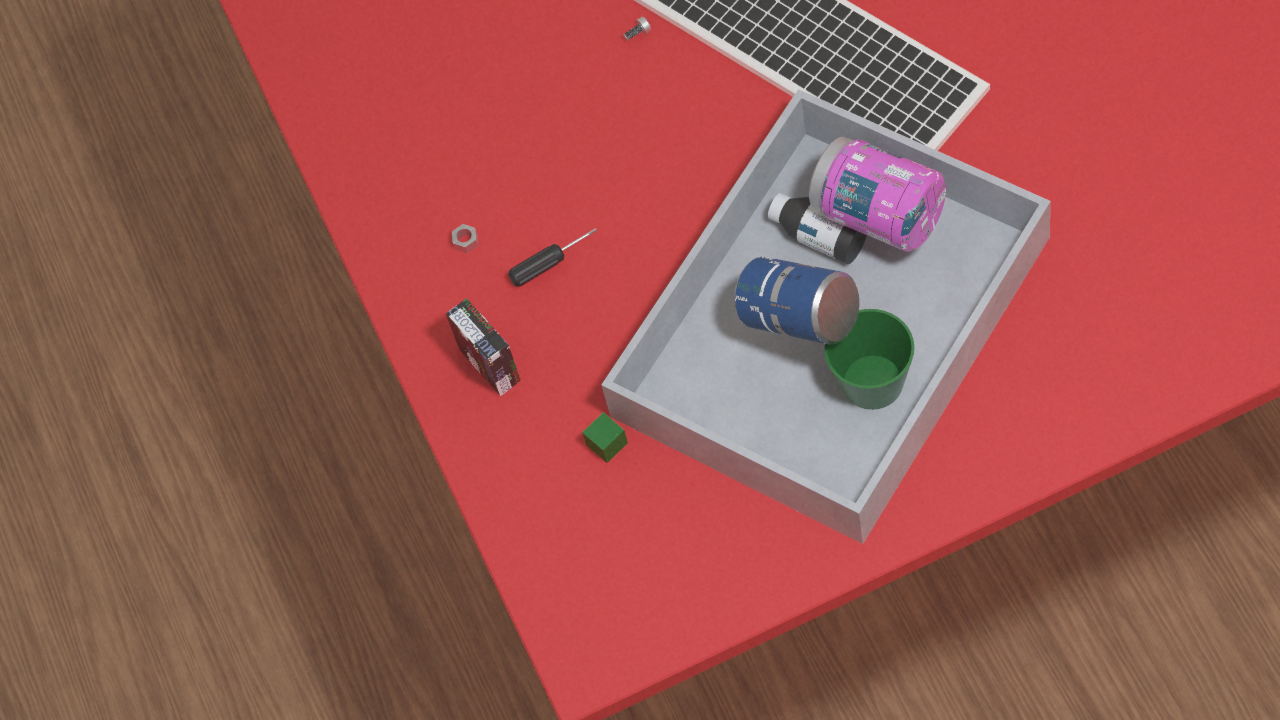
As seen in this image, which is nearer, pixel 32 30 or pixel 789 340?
pixel 789 340

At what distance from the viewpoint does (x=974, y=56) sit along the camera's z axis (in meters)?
3.00

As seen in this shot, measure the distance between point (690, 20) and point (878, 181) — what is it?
0.38 meters

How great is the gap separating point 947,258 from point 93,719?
1.37m

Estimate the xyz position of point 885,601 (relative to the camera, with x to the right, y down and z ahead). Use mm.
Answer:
(315, 310, 3509)

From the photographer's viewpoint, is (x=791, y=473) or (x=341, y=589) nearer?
(x=791, y=473)

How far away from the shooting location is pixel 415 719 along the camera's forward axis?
3513 mm

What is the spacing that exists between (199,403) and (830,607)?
1.31 meters

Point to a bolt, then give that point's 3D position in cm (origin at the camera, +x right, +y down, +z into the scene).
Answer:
(638,29), at (-0.2, -36.8, 305.2)

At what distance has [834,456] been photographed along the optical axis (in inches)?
109.91

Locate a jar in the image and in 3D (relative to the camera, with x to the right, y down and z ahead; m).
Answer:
(877,193), at (0.241, -0.169, 2.781)

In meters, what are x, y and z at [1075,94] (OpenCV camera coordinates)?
(0.471, -0.287, 2.959)

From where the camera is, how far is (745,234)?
292.5 centimetres

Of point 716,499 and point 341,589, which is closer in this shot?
point 716,499

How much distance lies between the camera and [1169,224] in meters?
2.87

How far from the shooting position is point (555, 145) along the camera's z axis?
3009 millimetres

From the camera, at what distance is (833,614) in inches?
138.18

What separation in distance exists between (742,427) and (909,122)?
0.40 metres

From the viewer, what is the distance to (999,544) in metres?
3.53
